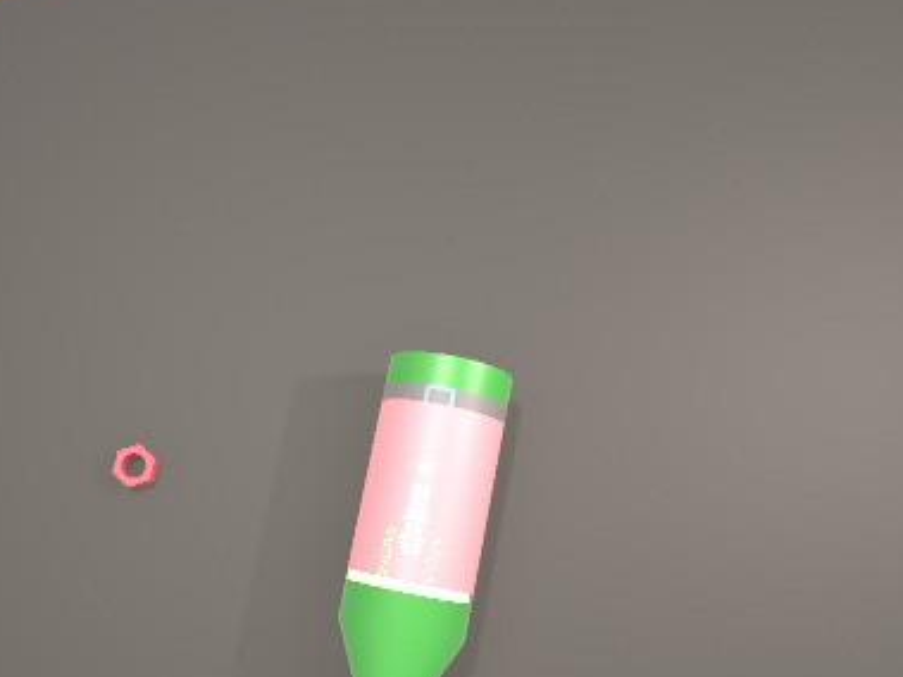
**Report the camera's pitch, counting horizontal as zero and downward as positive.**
Roughly 77°.

